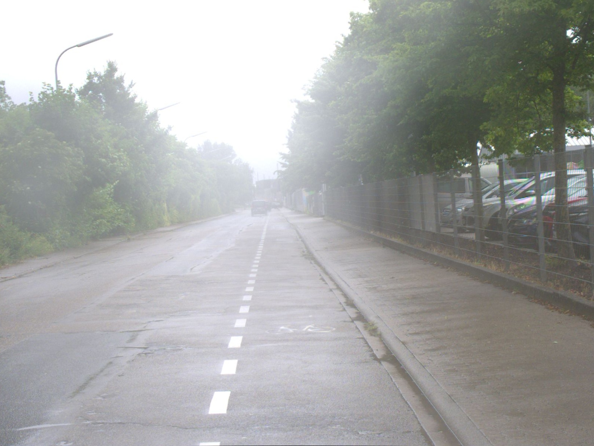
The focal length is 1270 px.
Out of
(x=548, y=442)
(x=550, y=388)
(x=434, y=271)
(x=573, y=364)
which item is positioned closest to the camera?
(x=548, y=442)

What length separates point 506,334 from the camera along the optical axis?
40.3ft

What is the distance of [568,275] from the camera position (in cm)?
1589

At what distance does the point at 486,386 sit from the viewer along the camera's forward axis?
928cm

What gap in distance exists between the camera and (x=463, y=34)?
1789cm

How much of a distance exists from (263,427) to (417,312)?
693 centimetres

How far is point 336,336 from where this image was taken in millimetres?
13334

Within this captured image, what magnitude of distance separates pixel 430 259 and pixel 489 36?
9.02m

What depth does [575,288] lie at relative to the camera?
14.8 m

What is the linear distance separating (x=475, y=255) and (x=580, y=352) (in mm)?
11742

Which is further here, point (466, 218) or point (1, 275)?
point (1, 275)

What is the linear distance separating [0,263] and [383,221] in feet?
43.1

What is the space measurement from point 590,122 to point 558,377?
9.62 meters

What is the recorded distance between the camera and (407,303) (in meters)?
16.2

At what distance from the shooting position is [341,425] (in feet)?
27.3

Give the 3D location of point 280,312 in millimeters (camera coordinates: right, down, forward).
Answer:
(-215, 1155, 16588)

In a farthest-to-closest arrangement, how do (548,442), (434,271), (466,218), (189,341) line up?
(466,218) → (434,271) → (189,341) → (548,442)

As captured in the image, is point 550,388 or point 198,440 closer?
point 198,440

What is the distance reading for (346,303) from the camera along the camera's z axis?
56.6 feet

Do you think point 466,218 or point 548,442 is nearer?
point 548,442

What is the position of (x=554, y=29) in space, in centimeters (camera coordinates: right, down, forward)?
(312, -232, 1540)

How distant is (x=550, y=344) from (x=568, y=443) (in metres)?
4.24

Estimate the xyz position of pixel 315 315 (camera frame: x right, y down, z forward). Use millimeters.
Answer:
(229, 1140, 15778)
